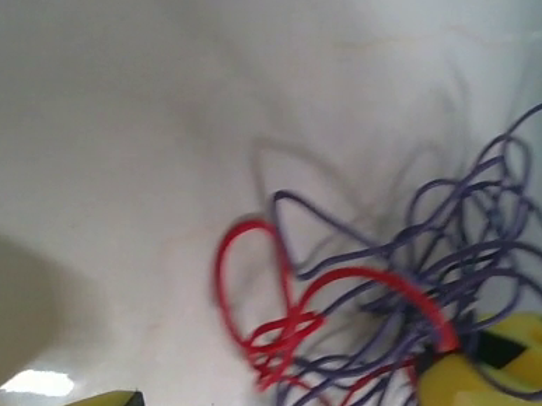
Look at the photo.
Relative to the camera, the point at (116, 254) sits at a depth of 10.1 centimeters.
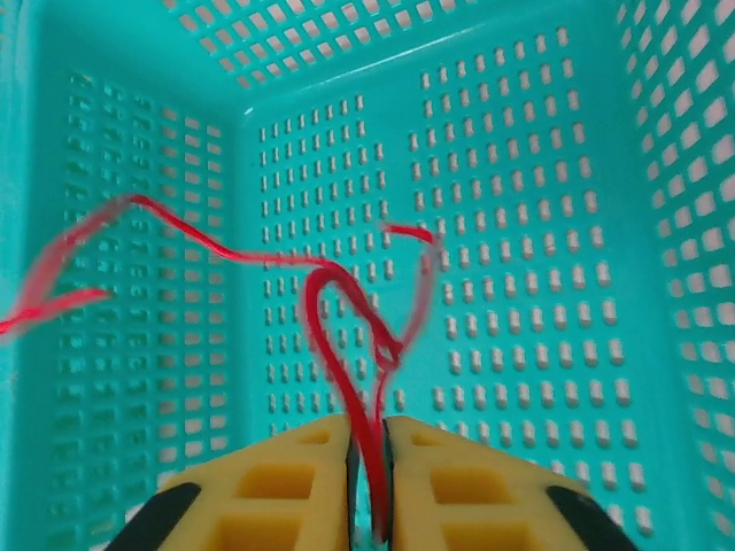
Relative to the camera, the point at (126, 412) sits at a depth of 19.6 centimeters.
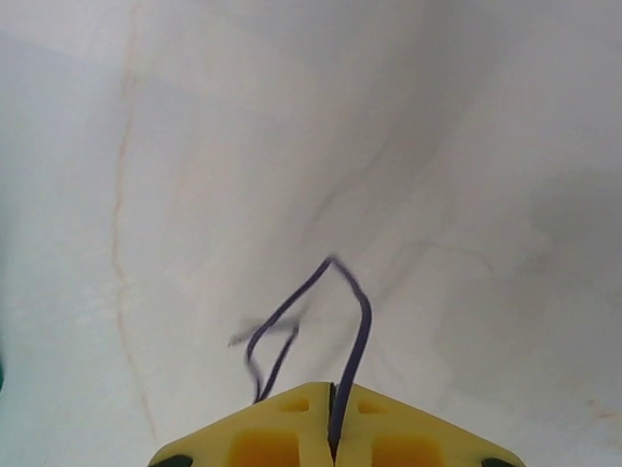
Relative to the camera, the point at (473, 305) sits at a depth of 12.5 centimeters.
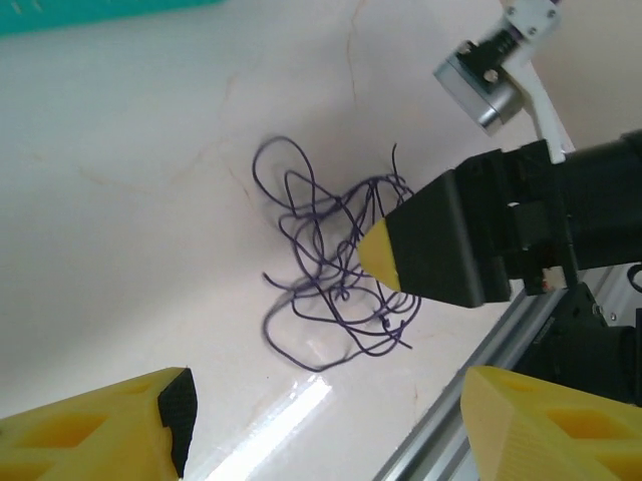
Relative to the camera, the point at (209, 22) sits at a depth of 25.6 centimeters.
